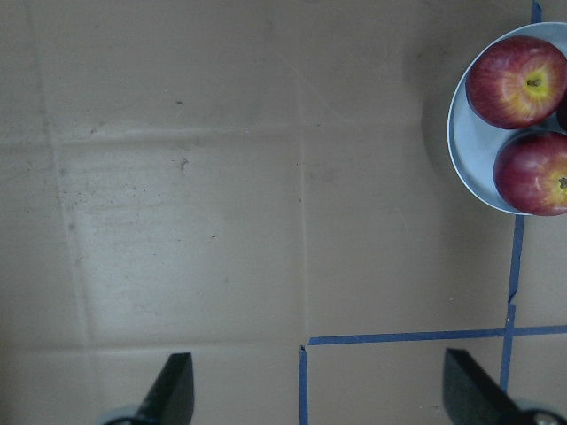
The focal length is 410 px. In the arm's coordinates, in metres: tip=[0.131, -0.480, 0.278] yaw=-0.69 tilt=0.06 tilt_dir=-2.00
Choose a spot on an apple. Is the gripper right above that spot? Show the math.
Apple: pixel (516, 81)
Going straight down, the gripper lands at: (294, 227)
Error right in the picture ≈ 0.182 m
Error up in the picture ≈ 0.130 m
Picture right, in the arm's axes = (cos(yaw), sin(yaw)) = (cos(-0.69), sin(-0.69)) = (0.771, -0.637)
Picture up, in the arm's axes = (-sin(yaw), cos(yaw)) = (0.637, 0.771)
Move = error right × picture right + error up × picture up = 0.182 × (0.771, -0.637) + 0.130 × (0.637, 0.771) = (0.223, -0.016) m
Goal = tip + move = (0.131, -0.480) + (0.223, -0.016) = (0.354, -0.496) m
Distance to move = √(0.223² + (-0.016)²) = 0.224 m
Lined up (within 0.02 m)? 0.224 ≥ 0.02, so no
